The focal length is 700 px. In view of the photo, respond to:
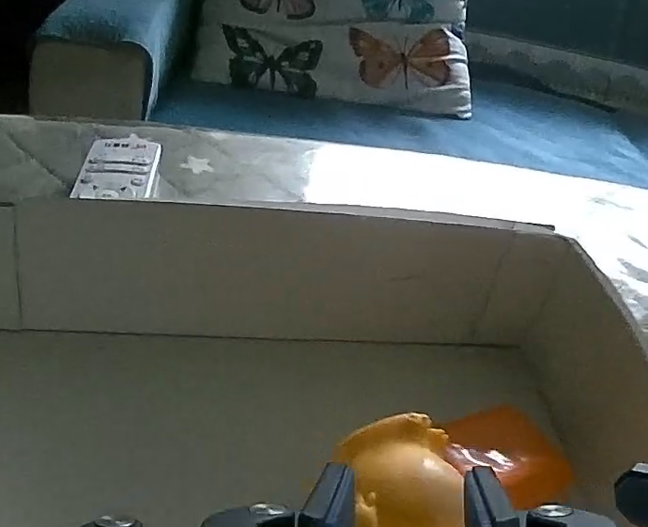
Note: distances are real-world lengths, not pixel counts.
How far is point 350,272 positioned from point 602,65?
5.797 feet

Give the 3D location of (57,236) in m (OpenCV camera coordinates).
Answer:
(-0.110, -0.012, 0.274)

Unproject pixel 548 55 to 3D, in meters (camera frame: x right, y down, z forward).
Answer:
(0.603, -0.579, 1.792)

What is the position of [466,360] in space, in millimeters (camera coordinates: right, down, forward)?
(69, 47, 333)

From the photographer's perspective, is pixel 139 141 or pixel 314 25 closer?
pixel 139 141

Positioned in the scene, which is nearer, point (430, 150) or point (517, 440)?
point (517, 440)

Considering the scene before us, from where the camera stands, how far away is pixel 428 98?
1.493 meters

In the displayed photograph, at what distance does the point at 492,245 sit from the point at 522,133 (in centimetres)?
128.7

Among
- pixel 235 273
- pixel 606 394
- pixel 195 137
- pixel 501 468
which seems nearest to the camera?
pixel 501 468

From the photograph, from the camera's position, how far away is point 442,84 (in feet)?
4.928

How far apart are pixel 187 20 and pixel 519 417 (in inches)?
52.47

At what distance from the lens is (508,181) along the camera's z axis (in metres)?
0.522

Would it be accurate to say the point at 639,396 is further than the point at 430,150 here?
No

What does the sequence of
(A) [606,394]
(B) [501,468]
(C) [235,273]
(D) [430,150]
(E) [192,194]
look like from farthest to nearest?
(D) [430,150] → (E) [192,194] → (C) [235,273] → (A) [606,394] → (B) [501,468]

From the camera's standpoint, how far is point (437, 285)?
31.9 centimetres

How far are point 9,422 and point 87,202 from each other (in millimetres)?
93

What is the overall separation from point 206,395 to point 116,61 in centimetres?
94.6

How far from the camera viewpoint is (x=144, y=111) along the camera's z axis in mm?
1153

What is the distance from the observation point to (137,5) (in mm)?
1183

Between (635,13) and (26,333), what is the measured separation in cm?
191.5

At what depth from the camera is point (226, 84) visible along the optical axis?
145.3 cm

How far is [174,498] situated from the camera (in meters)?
0.247

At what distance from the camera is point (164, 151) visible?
47.5cm
